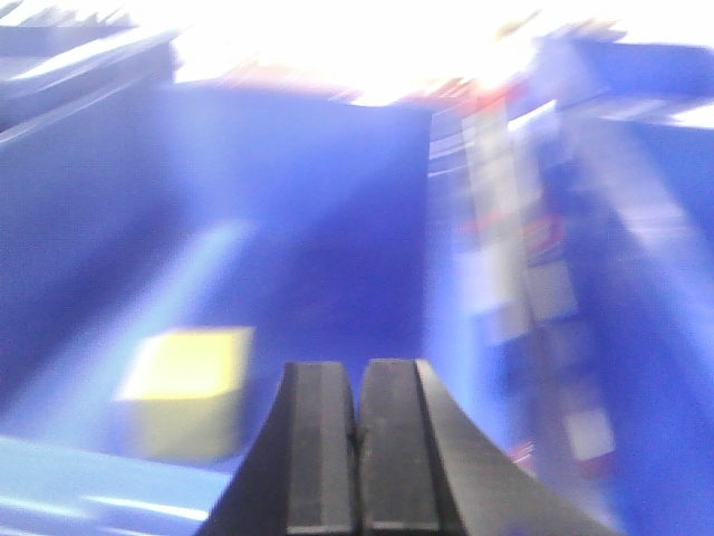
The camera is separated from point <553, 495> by 7 centimetres.
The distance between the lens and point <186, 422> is 35 centimetres.
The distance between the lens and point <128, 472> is 18 centimetres.
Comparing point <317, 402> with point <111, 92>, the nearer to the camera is point <317, 402>.
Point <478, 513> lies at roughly 7 centimetres from the camera.
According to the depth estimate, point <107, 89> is 55 centimetres from the camera.
